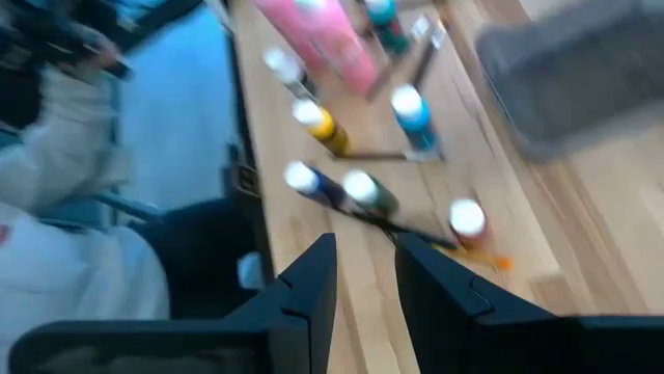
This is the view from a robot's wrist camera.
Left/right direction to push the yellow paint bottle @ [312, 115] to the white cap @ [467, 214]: right.
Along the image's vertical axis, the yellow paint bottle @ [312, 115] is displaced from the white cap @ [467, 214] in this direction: up.
